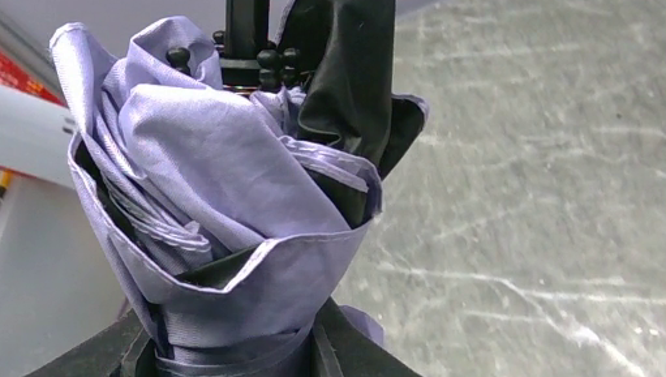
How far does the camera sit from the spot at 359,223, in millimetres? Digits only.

92

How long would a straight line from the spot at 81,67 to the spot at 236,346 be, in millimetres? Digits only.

50

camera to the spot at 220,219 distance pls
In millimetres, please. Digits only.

80

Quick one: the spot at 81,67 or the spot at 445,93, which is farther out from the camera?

spot at 445,93

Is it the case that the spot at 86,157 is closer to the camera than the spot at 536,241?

yes

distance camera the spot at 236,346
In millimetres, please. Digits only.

87

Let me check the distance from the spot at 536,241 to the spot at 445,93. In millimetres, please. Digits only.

189

